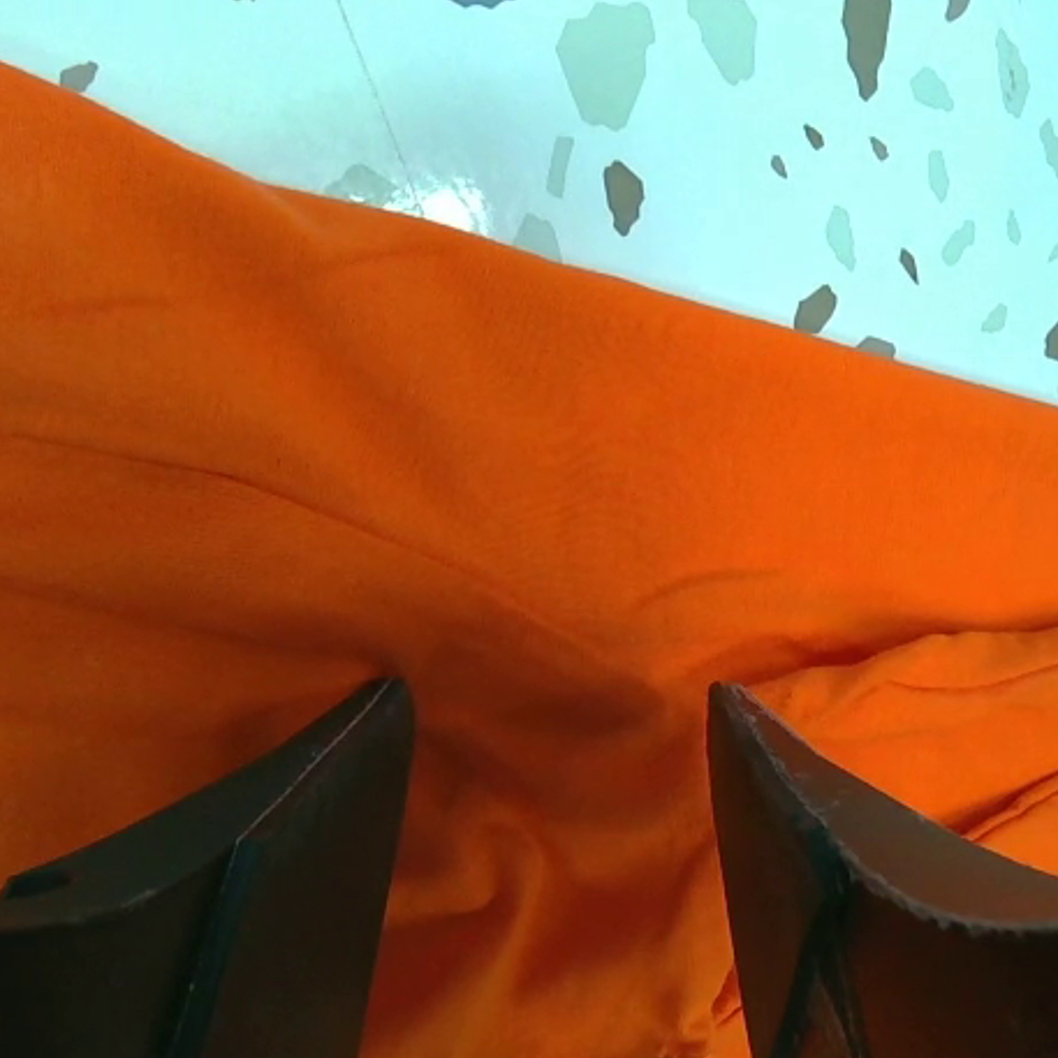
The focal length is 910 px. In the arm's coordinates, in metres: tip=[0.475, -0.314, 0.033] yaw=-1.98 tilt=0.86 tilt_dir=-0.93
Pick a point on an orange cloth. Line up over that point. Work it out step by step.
Orange cloth: at (216, 447)
Going straight down, the gripper lands at: (520, 679)
Gap right in the picture ~ -0.048 m
Gap up in the picture ~ 0.041 m
Picture right, in the arm's axes = (cos(yaw), sin(yaw)) = (cos(-1.98), sin(-1.98)) = (-0.398, -0.917)
Picture up, in the arm's axes = (-sin(yaw), cos(yaw)) = (0.917, -0.398)
Move = gap right * picture right + gap up * picture up = -0.048 * (-0.398, -0.917) + 0.041 * (0.917, -0.398) = (0.057, 0.028) m
New position = tip + move = (0.475, -0.314) + (0.057, 0.028) = (0.532, -0.286) m
Length of the move = sqrt(0.057**2 + 0.028**2) = 0.064 m
Lined up already (within 0.02 m)? 0.064 >= 0.02, so no
